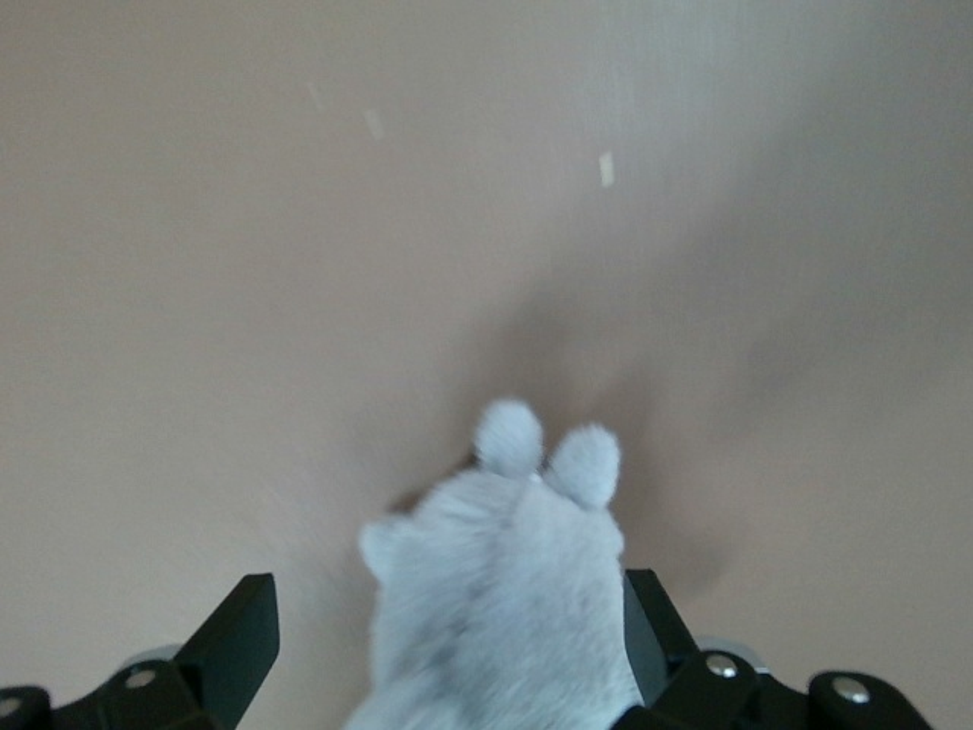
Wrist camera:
Where's the plush toy at (497,631) relative to you, gripper frame, all three ways?
You'd move 1.3 cm right, 2.3 cm down and 1.3 cm forward.
